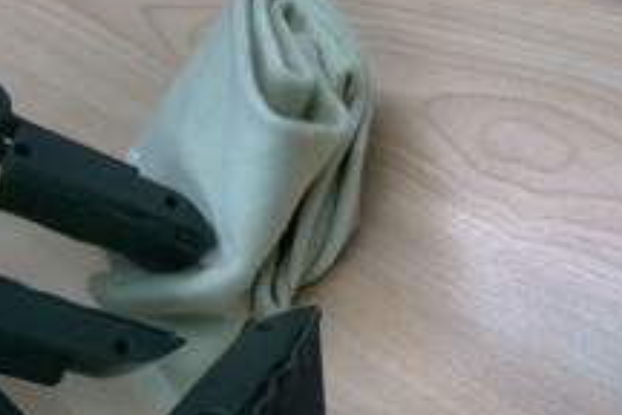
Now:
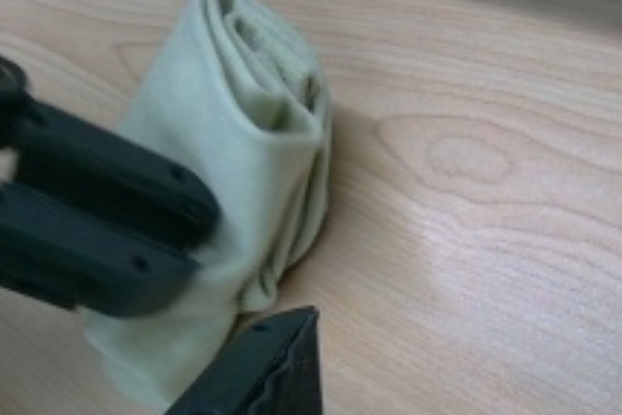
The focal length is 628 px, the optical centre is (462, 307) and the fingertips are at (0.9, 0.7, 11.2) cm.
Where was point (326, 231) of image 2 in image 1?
[369, 216]
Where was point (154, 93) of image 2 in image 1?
[190, 73]
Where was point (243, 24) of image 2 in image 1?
[293, 10]
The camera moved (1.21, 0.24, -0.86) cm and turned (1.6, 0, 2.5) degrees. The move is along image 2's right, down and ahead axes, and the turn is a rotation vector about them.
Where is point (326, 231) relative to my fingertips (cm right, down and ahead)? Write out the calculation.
In image 1: (369, 216)
Lens distortion: small
Without the rotation = (369, 216) rotated by (-1.6, 0, -2.5) degrees = (366, 238)
Parallax in x = 366 - 326 = 40 px
Pixels from centre = 366 - 462 = -96 px
Depth = (focal length × move right - pixels from centre × move ahead) / parallax = (628 × 1.21 - (-96) × (-0.86)) / 40 = (759.88 - 82.56) / 40 = 677.32 / 40 = 16.9 cm
Right of the camera = (x - centre x) × depth / focal length = (326 - 462) × 16.9 / 628 = -3.7 cm
Down from the camera = (y - centre y) × depth / focal length = (231 - 307) × 16.9 / 628 = -2.0 cm
From the fingertips = (right, down, depth) - fingertips = (-3.7, -2.0, 16.9) - (0.9, 0.7, 11.2) = (-4.6, -2.7, 5.7) cm
If I closed now, would that point be between the fingertips? no
